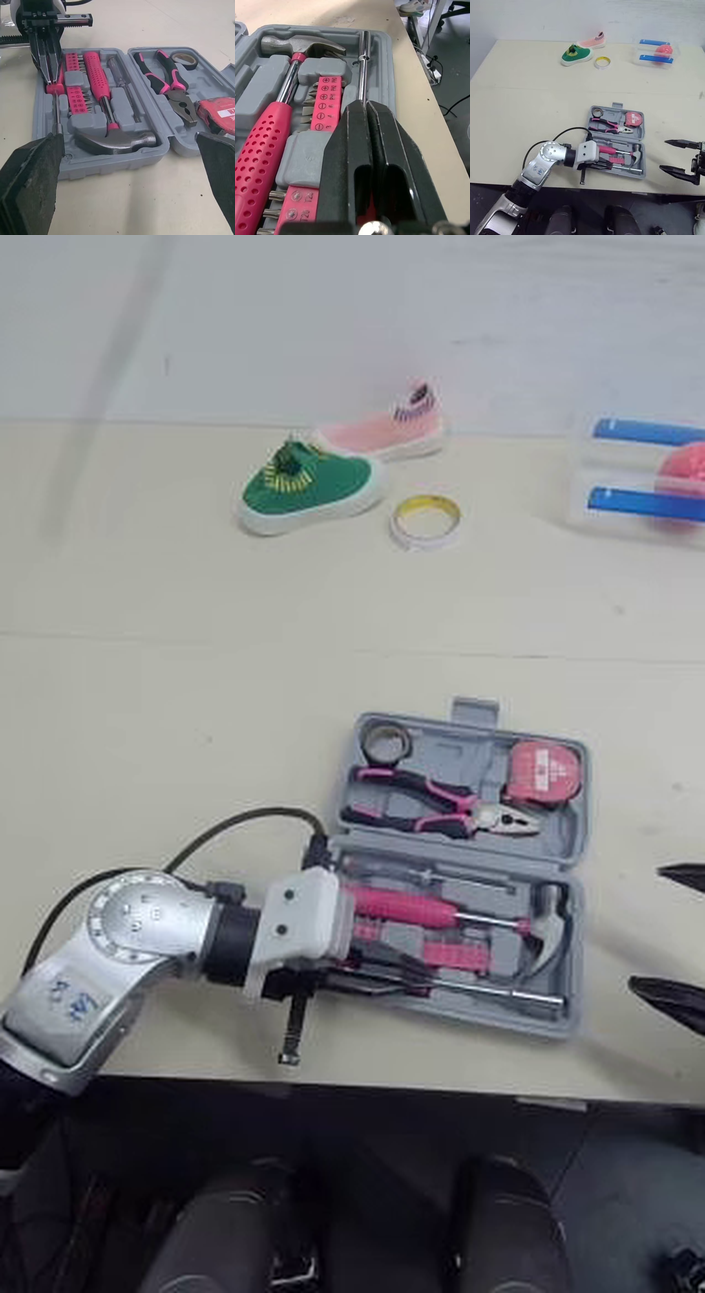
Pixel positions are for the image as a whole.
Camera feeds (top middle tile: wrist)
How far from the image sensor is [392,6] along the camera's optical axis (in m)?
0.26

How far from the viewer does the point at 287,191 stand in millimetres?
90

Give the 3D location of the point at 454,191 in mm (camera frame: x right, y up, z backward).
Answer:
(56, -41, -105)

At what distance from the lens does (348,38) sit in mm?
175

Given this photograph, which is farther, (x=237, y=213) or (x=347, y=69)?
(x=347, y=69)

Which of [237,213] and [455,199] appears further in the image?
[455,199]

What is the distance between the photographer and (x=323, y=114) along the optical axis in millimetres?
113

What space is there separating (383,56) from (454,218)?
0.398ft

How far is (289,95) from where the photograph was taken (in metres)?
0.13

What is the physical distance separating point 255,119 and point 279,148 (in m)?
0.03

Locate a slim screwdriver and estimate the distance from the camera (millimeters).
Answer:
(364, 68), 138 millimeters

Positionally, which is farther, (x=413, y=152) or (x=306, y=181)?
(x=306, y=181)

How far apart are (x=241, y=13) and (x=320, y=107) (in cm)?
21.3

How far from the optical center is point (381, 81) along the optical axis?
139mm

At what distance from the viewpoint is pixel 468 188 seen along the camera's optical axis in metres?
0.11

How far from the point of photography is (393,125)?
71mm

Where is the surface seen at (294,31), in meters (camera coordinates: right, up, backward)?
(-0.054, 0.079, -0.177)

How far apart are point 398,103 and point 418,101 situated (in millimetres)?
16
